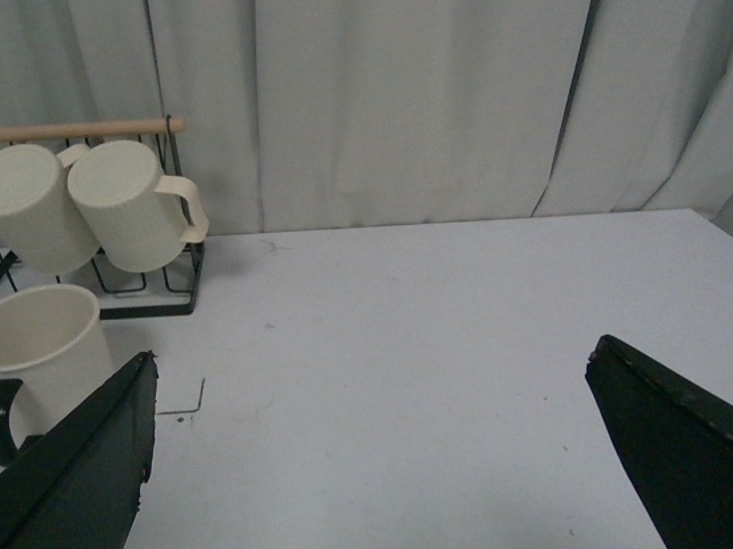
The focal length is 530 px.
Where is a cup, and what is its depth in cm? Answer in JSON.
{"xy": [125, 199], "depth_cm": 41.4}
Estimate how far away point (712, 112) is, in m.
0.577
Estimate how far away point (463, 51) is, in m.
0.520
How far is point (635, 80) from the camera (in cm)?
54.2
